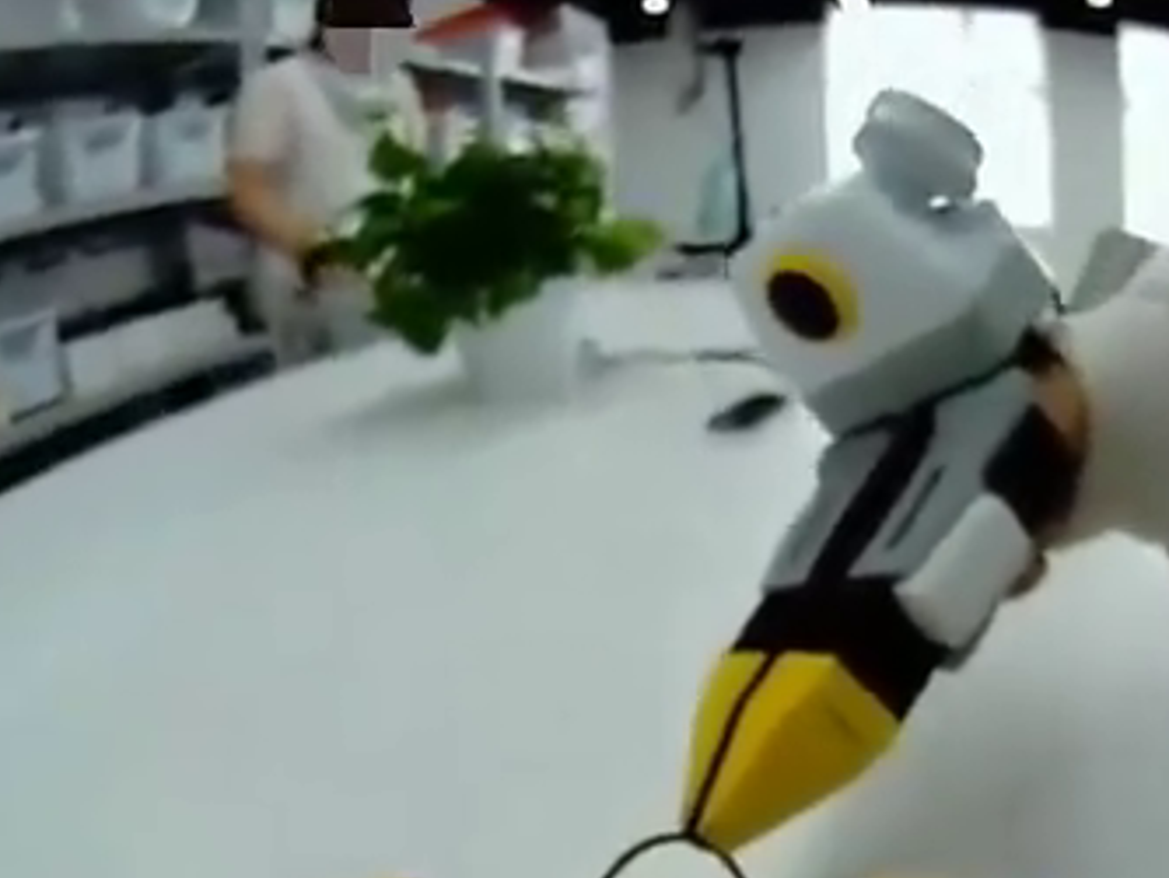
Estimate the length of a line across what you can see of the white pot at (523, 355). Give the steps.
True size ~ 13.5 cm
Edges: (456, 341), (579, 341)
Size in pixels = 579 - 456 = 123 px
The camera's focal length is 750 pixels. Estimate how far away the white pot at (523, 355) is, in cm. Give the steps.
Depth = focal length * true size / size in pixels = 750 * 13.5 / 123 = 82.3 cm
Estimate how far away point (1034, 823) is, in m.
0.22
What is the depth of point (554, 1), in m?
3.61
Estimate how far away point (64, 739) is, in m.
0.28
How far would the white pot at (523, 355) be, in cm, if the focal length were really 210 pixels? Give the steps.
Depth = focal length * true size / size in pixels = 210 * 13.5 / 123 = 23.0 cm
